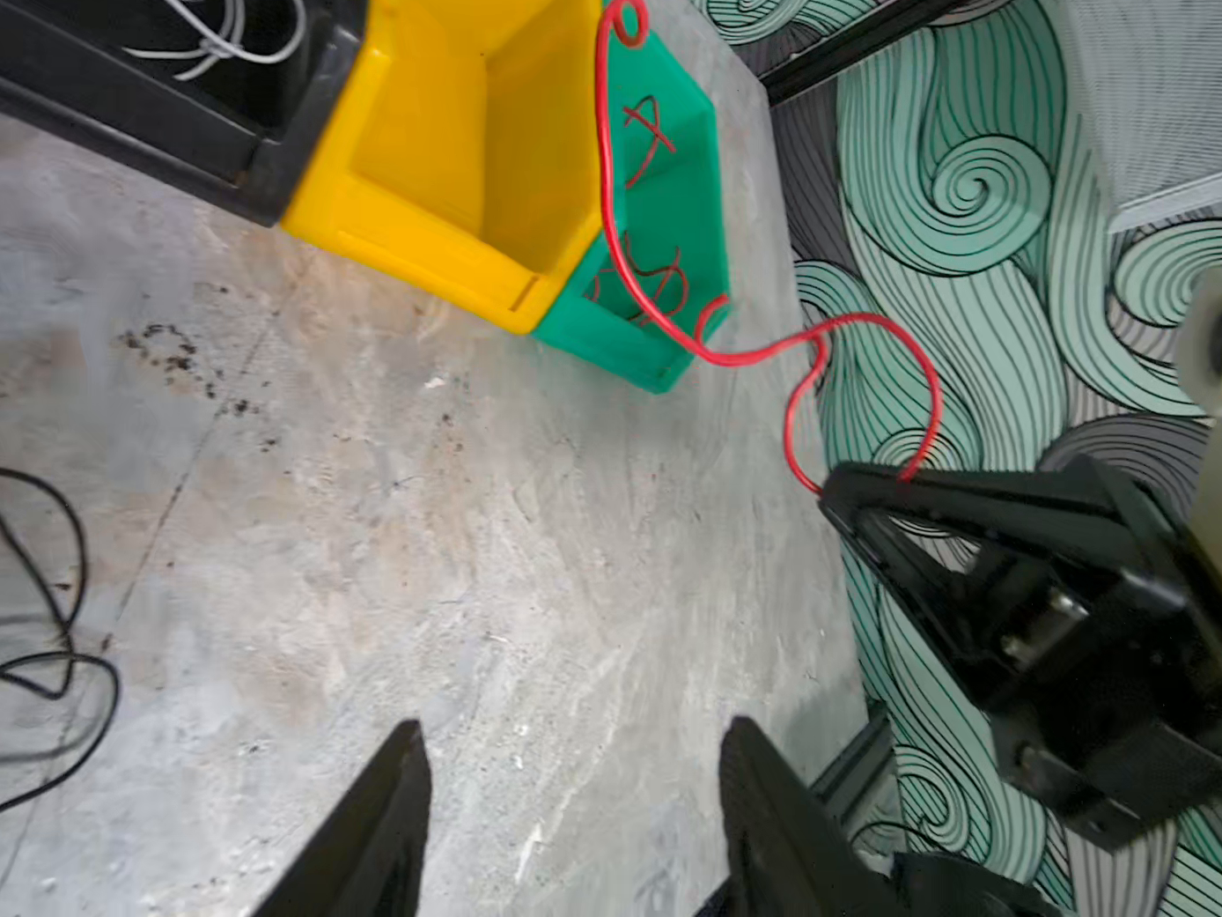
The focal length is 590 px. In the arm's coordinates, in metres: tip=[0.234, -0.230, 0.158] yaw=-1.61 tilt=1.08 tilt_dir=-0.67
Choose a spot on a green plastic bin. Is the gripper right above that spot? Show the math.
Green plastic bin: pixel (671, 206)
Where the gripper would land: (212, 686)
Gap right in the image ≈ 0.216 m
Gap up in the image ≈ 0.260 m
Image right, in the arm's axes = (cos(yaw), sin(yaw)) = (cos(-1.61), sin(-1.61)) = (-0.039, -0.999)
Image up, in the arm's axes = (-sin(yaw), cos(yaw)) = (0.999, -0.039)
Move = gap right × image right + gap up × image up = 0.216 × (-0.039, -0.999) + 0.260 × (0.999, -0.039) = (0.251, -0.226) m
Goal = tip + move = (0.234, -0.230) + (0.251, -0.226) = (0.485, -0.456) m
Distance to move = √(0.251² + (-0.226)²) = 0.338 m
Lined up (within 0.02 m)? 0.338 ≥ 0.02, so no
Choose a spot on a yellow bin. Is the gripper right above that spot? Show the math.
Yellow bin: pixel (448, 188)
Where the gripper would land: (212, 686)
Gap right in the image ≈ 0.071 m
Gap up in the image ≈ 0.215 m
Image right, in the arm's axes = (cos(yaw), sin(yaw)) = (cos(-1.61), sin(-1.61)) = (-0.039, -0.999)
Image up, in the arm's axes = (-sin(yaw), cos(yaw)) = (0.999, -0.039)
Move = gap right × image right + gap up × image up = 0.071 × (-0.039, -0.999) + 0.215 × (0.999, -0.039) = (0.212, -0.079) m
Goal = tip + move = (0.234, -0.230) + (0.212, -0.079) = (0.446, -0.309) m
Distance to move = √(0.212² + (-0.079)²) = 0.226 m
Lined up (within 0.02 m)? 0.226 ≥ 0.02, so no
